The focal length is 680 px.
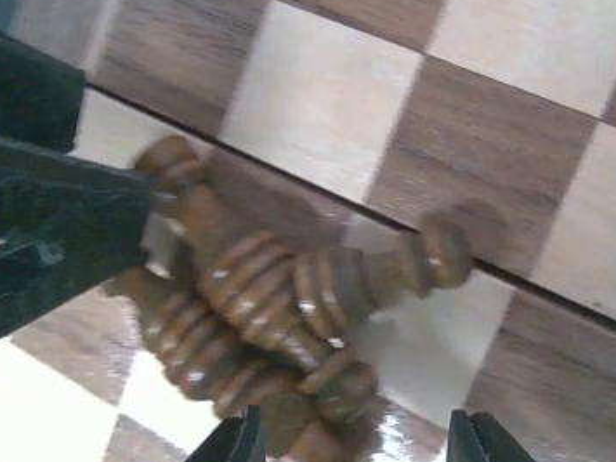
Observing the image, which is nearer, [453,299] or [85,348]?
[453,299]

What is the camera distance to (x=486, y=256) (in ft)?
0.371

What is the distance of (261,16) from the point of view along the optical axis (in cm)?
12.4

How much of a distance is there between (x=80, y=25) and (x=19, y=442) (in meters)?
0.091

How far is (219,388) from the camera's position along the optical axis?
0.381 ft

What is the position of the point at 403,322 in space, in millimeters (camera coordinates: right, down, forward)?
(17, 16, 119)

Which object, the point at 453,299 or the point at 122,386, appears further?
the point at 122,386

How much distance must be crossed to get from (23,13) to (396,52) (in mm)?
81

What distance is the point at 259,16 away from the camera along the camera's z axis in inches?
4.89

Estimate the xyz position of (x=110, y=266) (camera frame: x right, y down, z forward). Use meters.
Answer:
(-0.029, 0.005, 0.103)

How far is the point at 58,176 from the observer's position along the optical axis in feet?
0.286

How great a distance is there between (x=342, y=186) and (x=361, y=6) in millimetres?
32

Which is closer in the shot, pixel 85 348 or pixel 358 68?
pixel 358 68

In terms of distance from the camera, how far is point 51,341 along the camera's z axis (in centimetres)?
14.7

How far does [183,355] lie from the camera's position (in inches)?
4.64

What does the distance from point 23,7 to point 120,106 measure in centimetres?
3.2

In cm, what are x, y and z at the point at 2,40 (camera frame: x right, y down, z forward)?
(-4.7, -3.0, 10.6)

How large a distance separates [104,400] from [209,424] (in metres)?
0.024

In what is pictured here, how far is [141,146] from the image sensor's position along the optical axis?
5.31 inches

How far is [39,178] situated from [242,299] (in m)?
0.040

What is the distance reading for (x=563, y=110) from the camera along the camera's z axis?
0.107 metres
